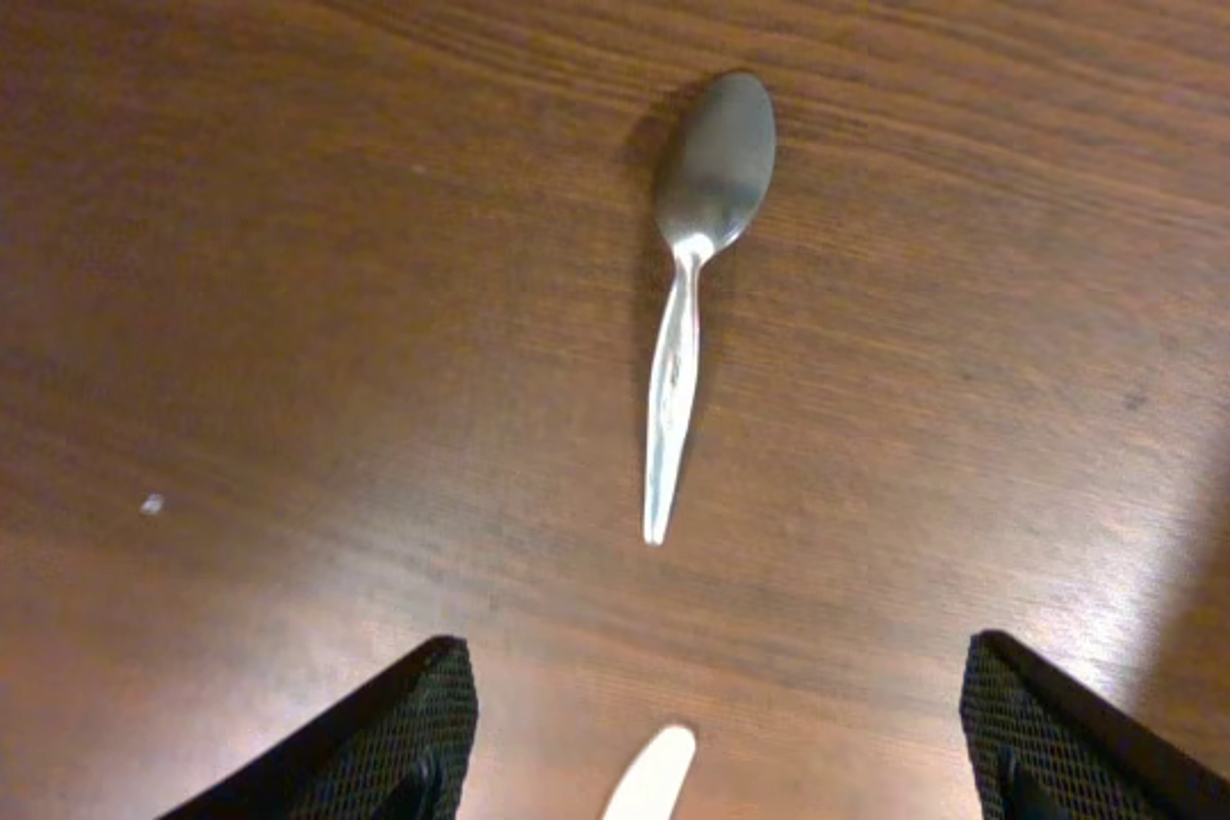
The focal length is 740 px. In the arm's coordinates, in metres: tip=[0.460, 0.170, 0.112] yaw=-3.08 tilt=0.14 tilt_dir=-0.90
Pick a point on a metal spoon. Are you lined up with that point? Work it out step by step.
Metal spoon: pixel (714, 174)
Going straight down, the gripper lands at: (757, 390)
Gap right in the image ≈ -0.010 m
Gap up in the image ≈ 0.058 m
Image right, in the arm's axes = (cos(yaw), sin(yaw)) = (cos(-3.08), sin(-3.08)) = (-0.998, -0.062)
Image up, in the arm's axes = (-sin(yaw), cos(yaw)) = (0.062, -0.998)
Move = gap right · image right + gap up · image up = -0.010 · (-0.998, -0.062) + 0.058 · (0.062, -0.998) = (0.014, -0.057) m
New position = tip + move = (0.460, 0.170) + (0.014, -0.057) = (0.474, 0.113) m
Length of the move = √(0.014² + (-0.057)²) = 0.059 m
Lined up (within 0.02 m)? 0.059 ≥ 0.02, so no
